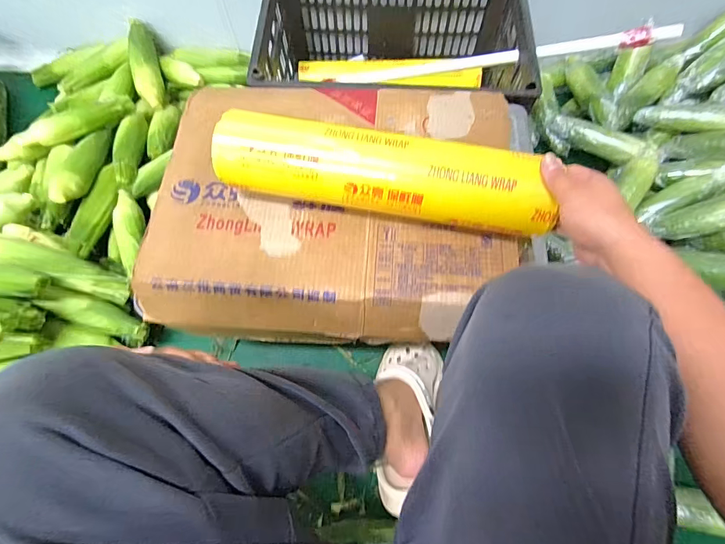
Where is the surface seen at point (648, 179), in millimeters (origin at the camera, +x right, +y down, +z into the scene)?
(553, -178, 750)

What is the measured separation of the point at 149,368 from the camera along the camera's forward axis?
0.961 ft

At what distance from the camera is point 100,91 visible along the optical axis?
87.1cm

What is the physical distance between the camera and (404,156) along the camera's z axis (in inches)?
18.00

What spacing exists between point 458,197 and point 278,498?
358 millimetres

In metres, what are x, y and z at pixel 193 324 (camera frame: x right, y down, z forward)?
(-0.226, 0.070, 0.520)

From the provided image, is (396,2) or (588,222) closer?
(588,222)

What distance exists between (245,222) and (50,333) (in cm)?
41.8

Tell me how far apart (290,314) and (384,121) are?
12.88 inches

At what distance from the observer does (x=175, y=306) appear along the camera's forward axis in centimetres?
50.9

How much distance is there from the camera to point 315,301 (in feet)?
1.619

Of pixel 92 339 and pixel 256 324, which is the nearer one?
pixel 256 324

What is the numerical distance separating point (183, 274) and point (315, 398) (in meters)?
0.236

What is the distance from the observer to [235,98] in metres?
0.597

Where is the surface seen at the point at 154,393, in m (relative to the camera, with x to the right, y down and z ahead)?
(-0.152, 0.089, 0.283)

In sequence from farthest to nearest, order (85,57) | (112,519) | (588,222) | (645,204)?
(85,57) → (645,204) → (588,222) → (112,519)

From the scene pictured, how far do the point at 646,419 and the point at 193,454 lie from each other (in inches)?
11.76

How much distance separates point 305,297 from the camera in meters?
0.491

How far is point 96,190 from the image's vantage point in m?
0.766

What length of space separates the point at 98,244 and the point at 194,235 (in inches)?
14.49

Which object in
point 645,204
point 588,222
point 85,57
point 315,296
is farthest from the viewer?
point 85,57

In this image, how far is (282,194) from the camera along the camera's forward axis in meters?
0.486

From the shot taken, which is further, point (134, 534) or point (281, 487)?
point (281, 487)
